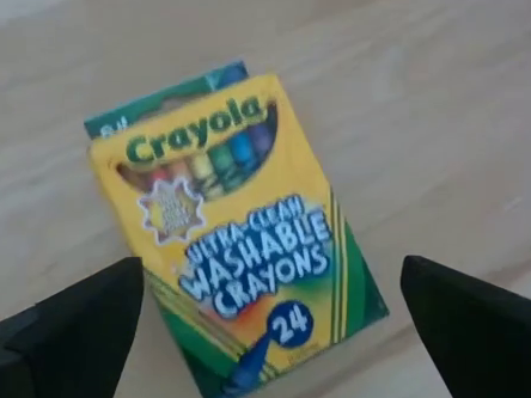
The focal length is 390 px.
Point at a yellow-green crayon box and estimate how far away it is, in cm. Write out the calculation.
Location: (217, 185)
Edges: (179, 109), (300, 363)
Span in pixels = √((300 − 179)² + (363 − 109)²) = 281 px
True span ≈ 9.5 cm
Depth = focal length × true span / span in pixels = 390 × 9.5 / 281 = 13.2 cm
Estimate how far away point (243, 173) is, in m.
0.135
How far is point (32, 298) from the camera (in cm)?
14.4
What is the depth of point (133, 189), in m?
0.129
